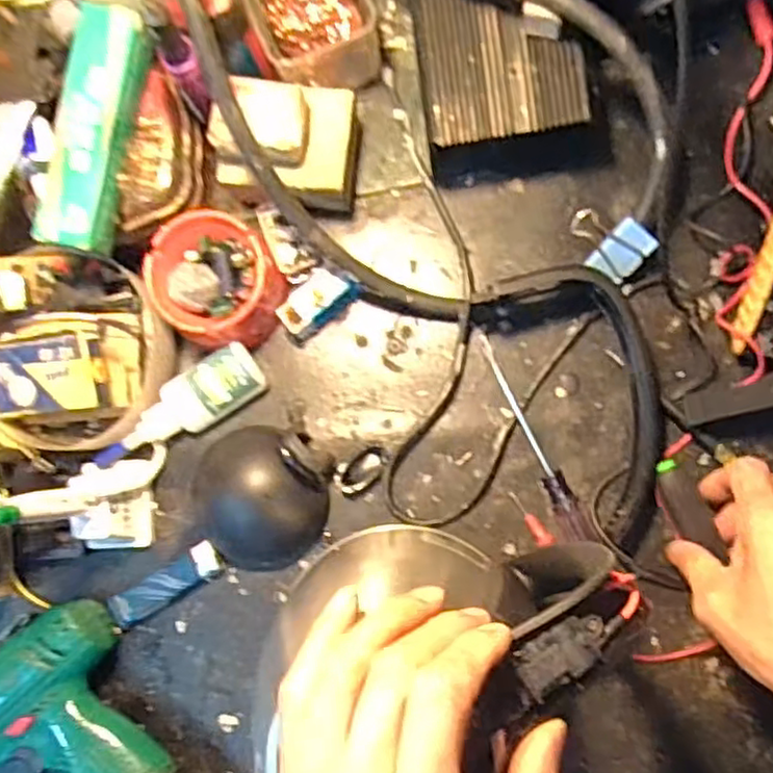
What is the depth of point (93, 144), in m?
0.416
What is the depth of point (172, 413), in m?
0.467
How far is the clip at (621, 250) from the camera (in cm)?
45.8
